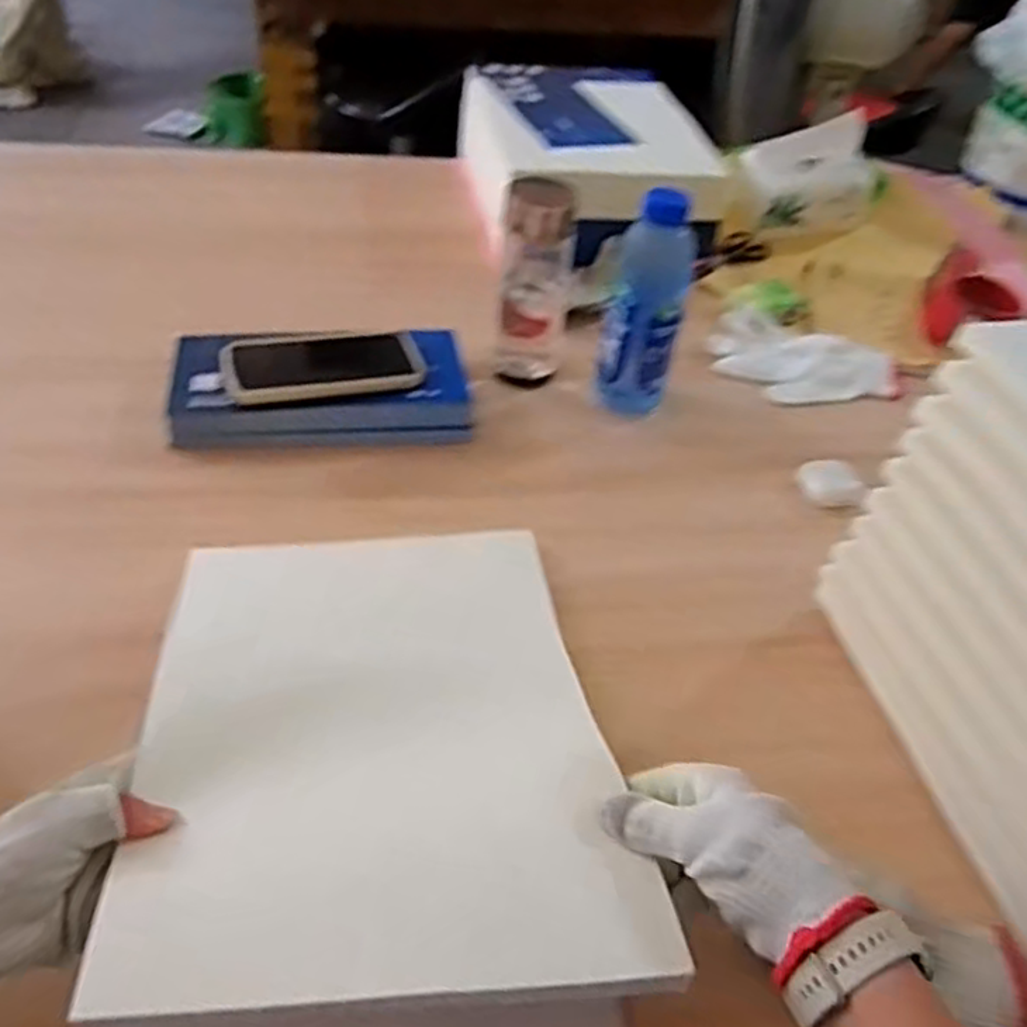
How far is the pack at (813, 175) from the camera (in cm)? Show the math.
Opposite edges: (733, 177), (878, 178)
True size ≈ 18.2 cm
Size in pixels = √((878 - 733)² + (178 - 177)²) = 145 px
Focal length ≈ 870 px
Distance = focal length × true size / size in pixels = 870 × 18.2 / 145 = 109.2 cm
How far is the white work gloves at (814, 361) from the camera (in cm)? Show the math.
Opposite edges: (710, 335), (893, 398)
True size ≈ 21.0 cm
Size in pixels = √((893 - 710)² + (398 - 335)²) = 194 px
Distance = focal length × true size / size in pixels = 870 × 21.0 / 194 = 94.2 cm
